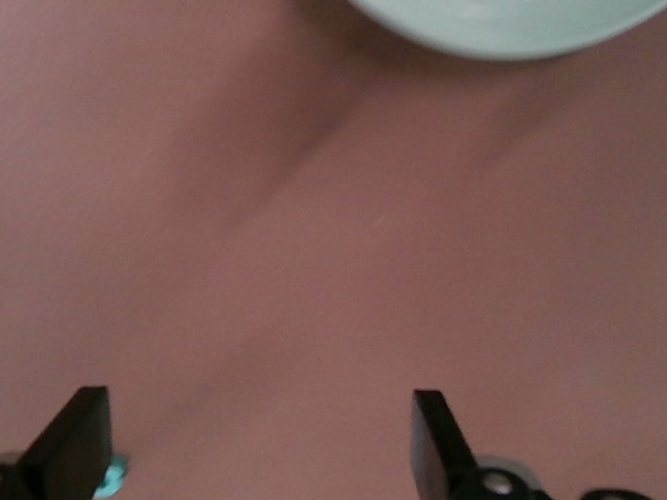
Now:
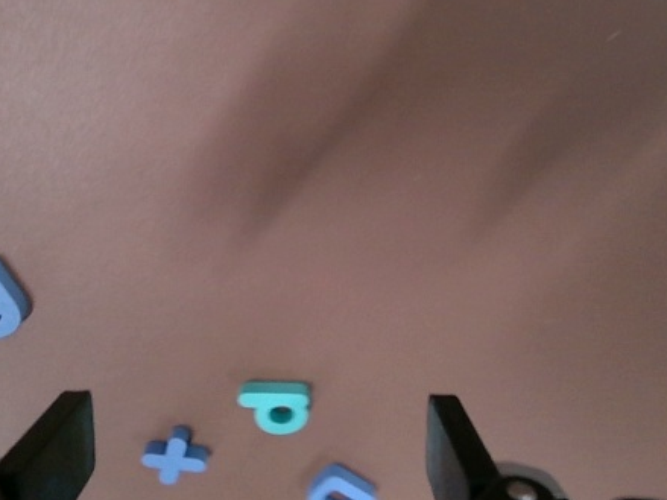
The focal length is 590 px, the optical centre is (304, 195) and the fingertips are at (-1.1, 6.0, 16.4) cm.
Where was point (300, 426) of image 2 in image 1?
[114, 491]
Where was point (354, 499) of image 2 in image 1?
out of view
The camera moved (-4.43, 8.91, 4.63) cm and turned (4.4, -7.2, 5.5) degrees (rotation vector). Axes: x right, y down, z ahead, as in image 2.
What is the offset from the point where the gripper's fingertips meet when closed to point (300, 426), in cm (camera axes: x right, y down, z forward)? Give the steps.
Same point in image 1: (114, 491)
Lens distortion: small
Corrected for the turn = (114, 491) rotated by (-4.4, 7.2, -5.5) degrees = (218, 554)
Shift in y = 554 − 426 = 128 px
Pixels from centre = 554 − 195 = 359 px
Depth = (focal length × move down − pixels from centre × move ahead) / shift = (590 × 8.91 − 359 × 4.63) / 128 = (5256.9 − 1662.17) / 128 = 3594.73 / 128 = 28.1 cm
Right of the camera = (x − centre x) × depth / focal length = (300 − 304) × 28.1 / 590 = -0.2 cm
Down from the camera = (y − centre y) × depth / focal length = (426 − 195) × 28.1 / 590 = 11.0 cm
From the fingertips = (right, down, depth) − fingertips = (-0.2, 11.0, 28.1) − (-1.1, 6.0, 16.4) = (0.9, 5.0, 11.7) cm
Between the fingers? no
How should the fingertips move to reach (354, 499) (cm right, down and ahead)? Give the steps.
Same point in image 1: out of view, so can't triangulate
Depth ≈ 29.3 cm
Right of the camera = (x − centre x) × depth / focal length = (354 − 304) × 29.3 / 590 = 2.5 cm
Down from the camera = (y − centre y) × depth / focal length = (499 − 195) × 29.3 / 590 = 15.1 cm
From the fingertips = (right, down, depth) − fingertips = (2.5, 15.1, 29.3) − (-1.1, 6.0, 16.4) = (3.6, 9.1, 12.9) cm
Between the fingers? no
